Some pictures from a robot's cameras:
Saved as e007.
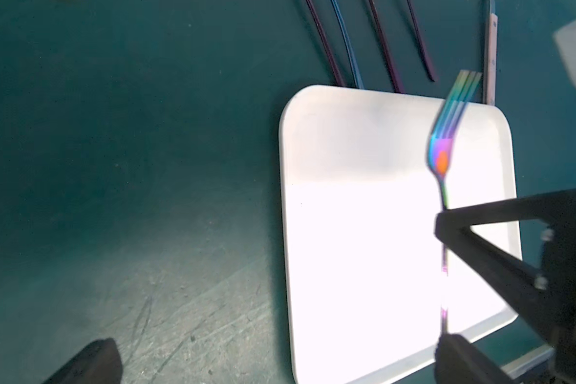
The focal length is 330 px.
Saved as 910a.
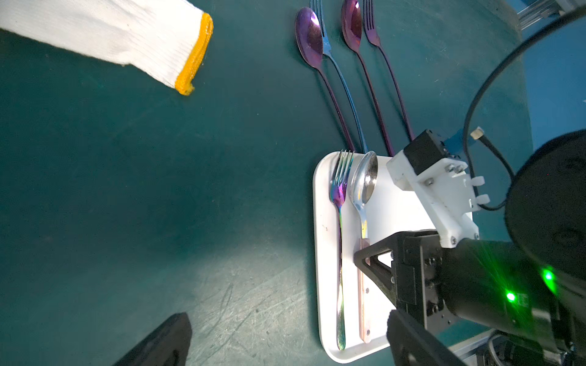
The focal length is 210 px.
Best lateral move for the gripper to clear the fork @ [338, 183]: left.
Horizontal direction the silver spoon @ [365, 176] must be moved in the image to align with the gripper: left.
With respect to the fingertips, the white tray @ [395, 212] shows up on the right side of the frame.
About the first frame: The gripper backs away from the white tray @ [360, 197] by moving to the left.
